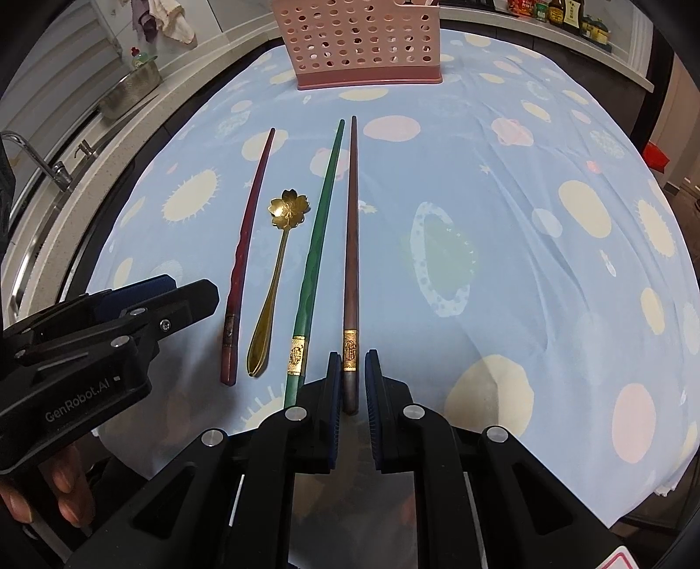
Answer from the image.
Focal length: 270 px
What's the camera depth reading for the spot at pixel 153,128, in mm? 305 millimeters
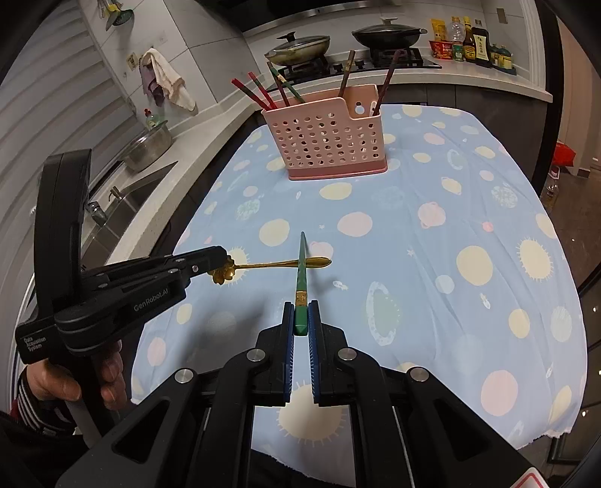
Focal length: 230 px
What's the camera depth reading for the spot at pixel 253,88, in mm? 1008 millimeters
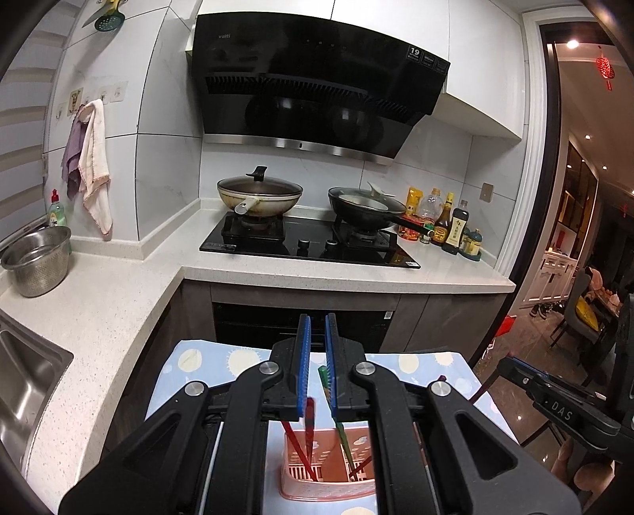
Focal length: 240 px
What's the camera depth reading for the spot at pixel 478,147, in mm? 1081 millimeters
